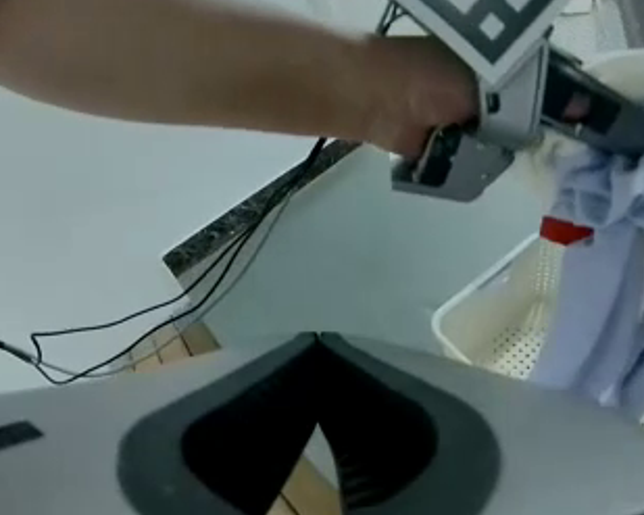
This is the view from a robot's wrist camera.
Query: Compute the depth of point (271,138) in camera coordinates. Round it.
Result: 105 centimeters
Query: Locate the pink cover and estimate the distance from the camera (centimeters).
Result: Not in the image
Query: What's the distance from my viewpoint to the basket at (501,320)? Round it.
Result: 48 centimeters
